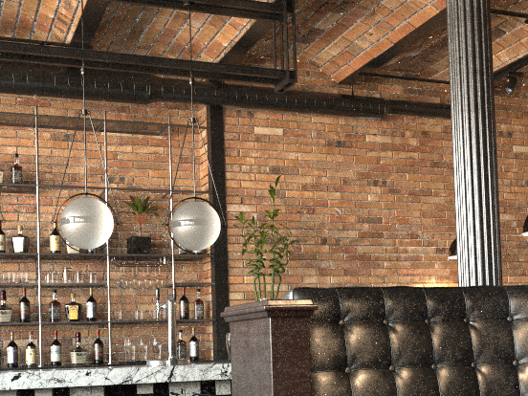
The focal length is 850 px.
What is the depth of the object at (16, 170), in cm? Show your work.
Endpoints: (16, 153), (17, 184)
True size: about 26.7 cm
Apparent size = sqrt((17 - 16)^2 + (184 - 153)^2) = 31 px
Distance = focal length * true size / apparent size = 850 * 26.7 / 31 = 732.1 cm
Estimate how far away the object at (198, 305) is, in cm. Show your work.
Endpoints: (198, 288), (198, 319)
True size: about 28.7 cm
Apparent size = 319 - 288 = 31 px
Distance = focal length * true size / apparent size = 850 * 28.7 / 31 = 786.9 cm
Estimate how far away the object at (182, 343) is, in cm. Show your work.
Endpoints: (182, 329), (182, 360)
True size: about 27.7 cm
Apparent size = 360 - 329 = 31 px
Distance = focal length * true size / apparent size = 850 * 27.7 / 31 = 759.5 cm
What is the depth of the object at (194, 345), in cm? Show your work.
Endpoints: (193, 329), (194, 362)
True size: about 29.4 cm
Apparent size = sqrt((194 - 193)^2 + (362 - 329)^2) = 33 px
Distance = focal length * true size / apparent size = 850 * 29.4 / 33 = 757.3 cm
